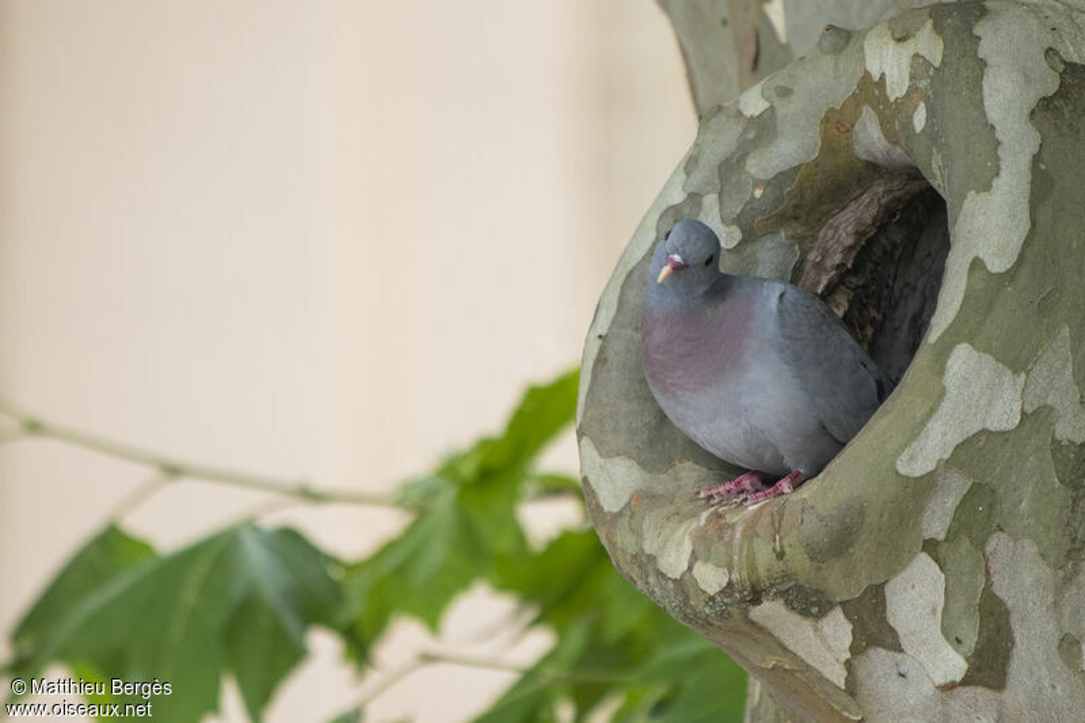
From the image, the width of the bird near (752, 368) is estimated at 15cm.
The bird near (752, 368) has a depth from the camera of 149cm.
